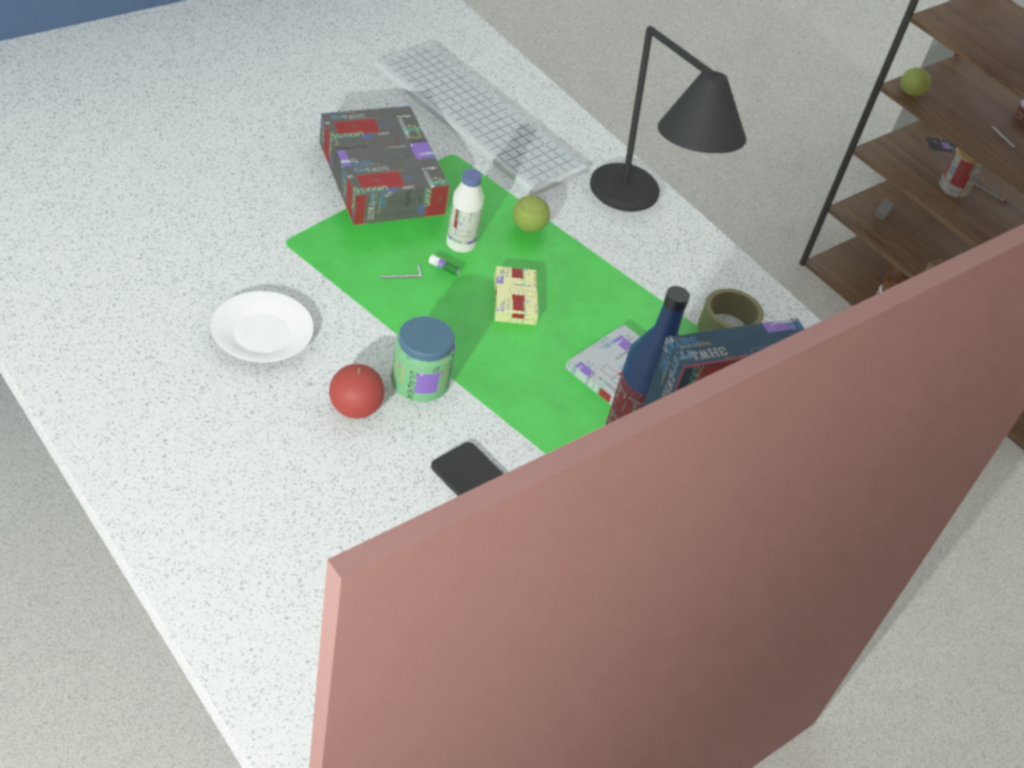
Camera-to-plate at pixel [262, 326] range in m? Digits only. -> 1.87
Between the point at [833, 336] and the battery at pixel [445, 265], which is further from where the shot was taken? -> battery at pixel [445, 265]
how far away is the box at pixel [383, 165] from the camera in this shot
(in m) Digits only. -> 2.08
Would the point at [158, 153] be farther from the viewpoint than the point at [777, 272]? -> No
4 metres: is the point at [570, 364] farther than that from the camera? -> No
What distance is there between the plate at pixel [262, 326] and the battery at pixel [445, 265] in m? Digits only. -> 0.31
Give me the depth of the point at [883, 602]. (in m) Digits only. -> 2.14
